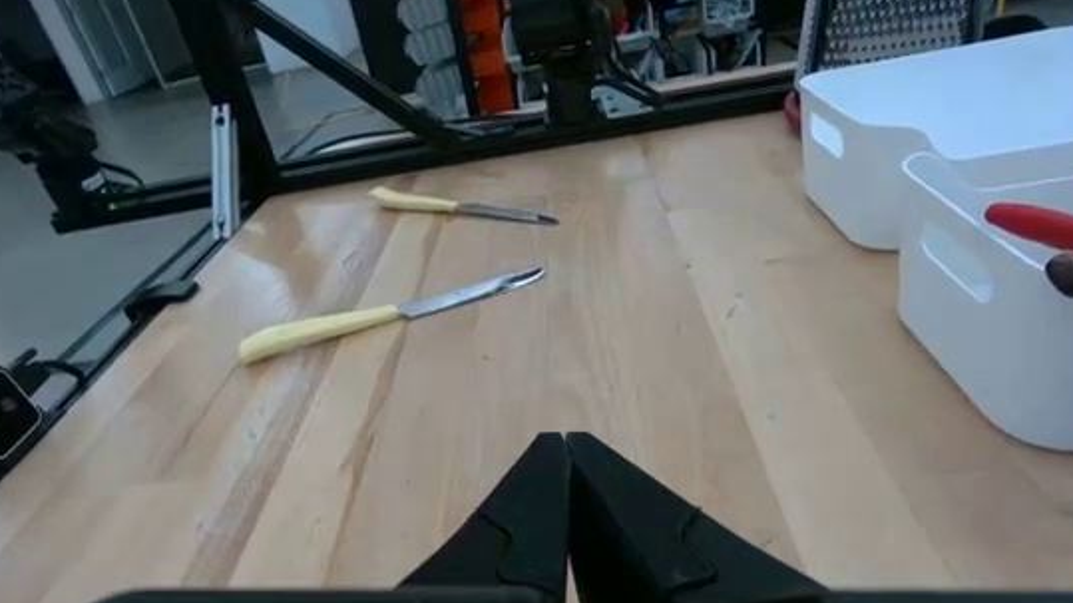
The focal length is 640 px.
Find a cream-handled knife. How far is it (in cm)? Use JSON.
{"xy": [281, 337], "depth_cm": 43.4}
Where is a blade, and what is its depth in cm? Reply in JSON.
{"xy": [506, 283], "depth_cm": 45.7}
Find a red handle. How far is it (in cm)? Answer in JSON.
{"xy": [1064, 231], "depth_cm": 24.1}
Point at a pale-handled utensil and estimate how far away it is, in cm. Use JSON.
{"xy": [397, 201], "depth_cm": 62.5}
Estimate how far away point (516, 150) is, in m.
0.698
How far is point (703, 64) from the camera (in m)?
2.145
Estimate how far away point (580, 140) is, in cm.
69.1
